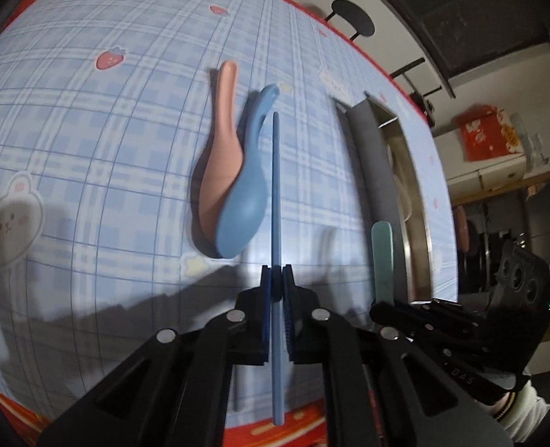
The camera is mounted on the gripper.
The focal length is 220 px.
Find the depth of the spot at pixel (x=167, y=313). Report lengths in metres. A rough figure will do. Return JSON.
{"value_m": 0.11}
Find the depth of the spot at pixel (x=147, y=51). Report lengths in metres. A rough figure will do. Return JSON.
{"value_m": 0.12}
Find the depth of the spot at pixel (x=148, y=332). Report lengths in metres. A rough figure will do. Return JSON.
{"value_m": 0.10}
Find the depth of the spot at pixel (x=291, y=248). Report lengths in metres. A rough figure will do. Return JSON.
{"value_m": 0.17}
Find the depth of the spot at pixel (x=453, y=257). Report lengths in metres. A rough figure will do. Return JSON.
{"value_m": 0.49}
Find the depth of the spot at pixel (x=117, y=150). Report lengths in metres. A rough figure will do. Return JSON.
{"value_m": 0.11}
What distance is the spot at pixel (x=158, y=236) from the camera at (metres)? A rough figure will do. Return JSON.
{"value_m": 0.12}
